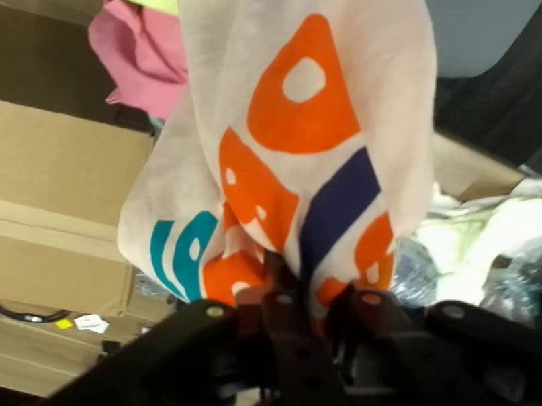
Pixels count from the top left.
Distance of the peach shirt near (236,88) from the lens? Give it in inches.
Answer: It's about 6.0 inches away.
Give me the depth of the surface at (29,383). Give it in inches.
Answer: Depth: 52.5 inches.
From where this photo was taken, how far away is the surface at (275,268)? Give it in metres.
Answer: Somewhere near 0.150 metres.
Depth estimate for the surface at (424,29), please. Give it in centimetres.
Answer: Depth: 15.2 centimetres.
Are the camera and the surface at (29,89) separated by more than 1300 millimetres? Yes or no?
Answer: No
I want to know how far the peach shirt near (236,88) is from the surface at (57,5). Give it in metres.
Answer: approx 0.680 metres
